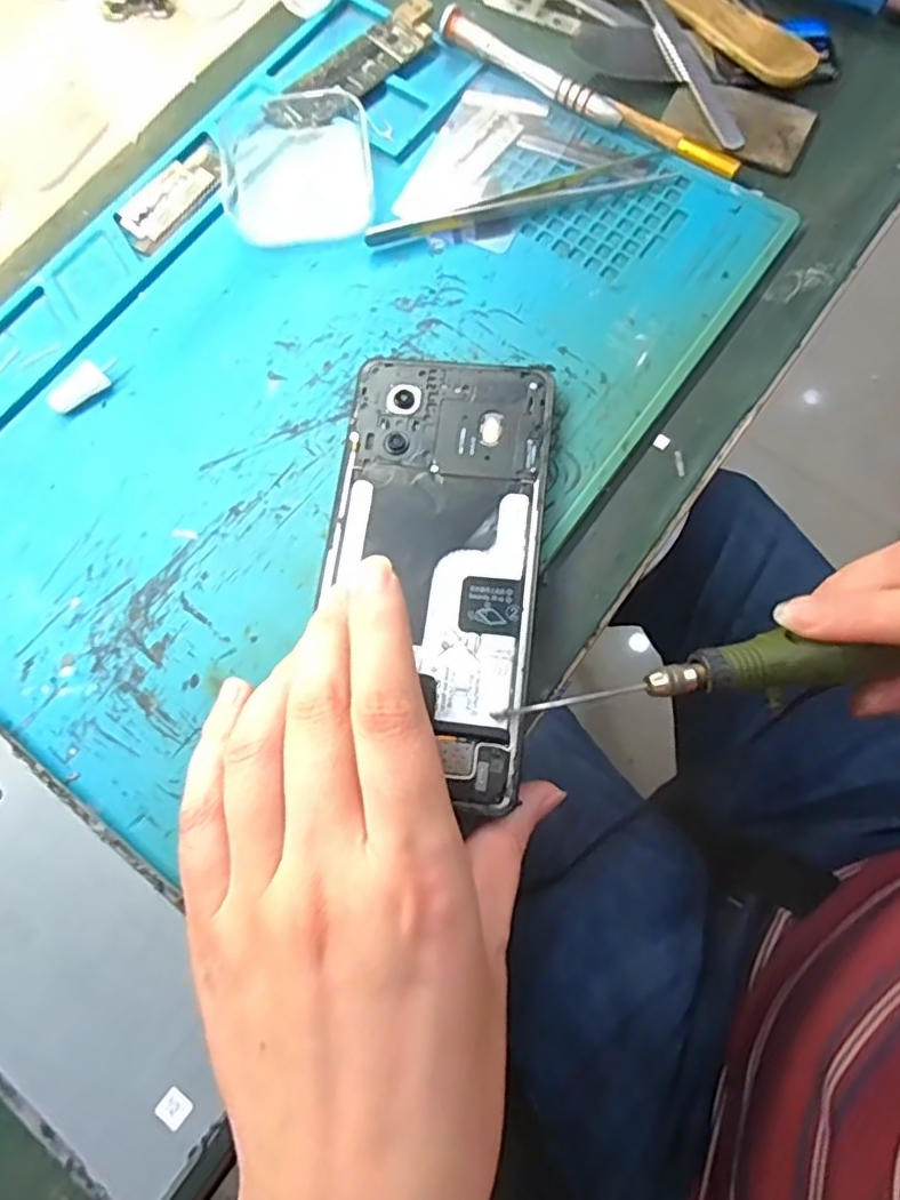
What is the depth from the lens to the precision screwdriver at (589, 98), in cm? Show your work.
Edge pixels: (440, 19), (731, 178)
Physical size across the line of sight ≈ 14.3 cm
Size in the image = √((731 − 440)² + (178 − 19)²) = 332 px
Focal length ≈ 670 px
Depth = focal length × physical size / size in the image = 670 × 14.3 / 332 = 28.9 cm
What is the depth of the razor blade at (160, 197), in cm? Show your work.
Edge pixels: (128, 234), (205, 167)
Physical size across the line of sight ≈ 4.4 cm
Size in the image = √((205 − 128)² + (234 − 167)²) = 102 px
Depth = focal length × physical size / size in the image = 670 × 4.4 / 102 = 28.9 cm
